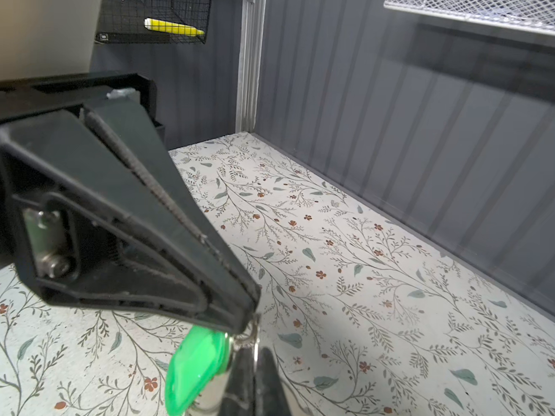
To get the tool pointing straight at the green tag @ (x=193, y=376), which way do I go and by how much? Use a full sentence.
=> The planar move that aligns the end effector with the green tag @ (x=193, y=376) is 20 mm to the left and 7 mm down.
